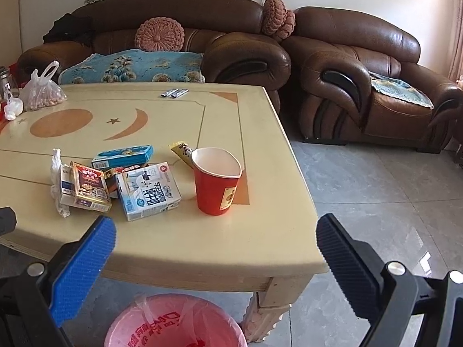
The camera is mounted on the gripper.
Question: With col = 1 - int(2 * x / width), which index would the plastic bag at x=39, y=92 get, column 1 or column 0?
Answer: Column 1.

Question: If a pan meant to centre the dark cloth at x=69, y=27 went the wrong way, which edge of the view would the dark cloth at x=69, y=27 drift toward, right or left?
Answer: Left.

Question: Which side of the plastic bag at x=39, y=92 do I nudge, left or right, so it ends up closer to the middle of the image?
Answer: Left.

